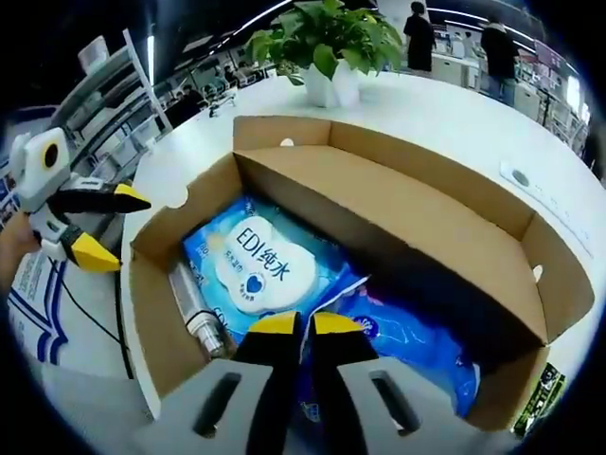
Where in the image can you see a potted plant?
(326, 43)

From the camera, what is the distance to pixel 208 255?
0.606 feet

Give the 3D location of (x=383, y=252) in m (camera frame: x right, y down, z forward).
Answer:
(0.043, 0.015, 0.100)

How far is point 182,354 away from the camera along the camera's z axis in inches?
4.25

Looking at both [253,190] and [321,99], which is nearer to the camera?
[253,190]

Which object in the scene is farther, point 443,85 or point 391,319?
point 443,85

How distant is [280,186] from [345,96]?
1.366 ft

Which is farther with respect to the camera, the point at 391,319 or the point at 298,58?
the point at 298,58

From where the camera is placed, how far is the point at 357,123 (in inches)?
13.93

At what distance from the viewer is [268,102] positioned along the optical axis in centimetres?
64.6

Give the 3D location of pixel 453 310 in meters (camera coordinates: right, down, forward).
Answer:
(0.079, 0.045, 0.076)

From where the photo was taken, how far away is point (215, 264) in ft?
0.577

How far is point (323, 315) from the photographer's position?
0.335ft

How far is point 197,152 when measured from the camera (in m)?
0.507

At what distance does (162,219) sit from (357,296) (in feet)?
0.626

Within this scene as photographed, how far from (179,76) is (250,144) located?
21.967ft

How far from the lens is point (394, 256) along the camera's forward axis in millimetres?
95

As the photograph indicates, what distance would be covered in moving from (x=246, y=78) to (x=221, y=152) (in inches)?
215.56
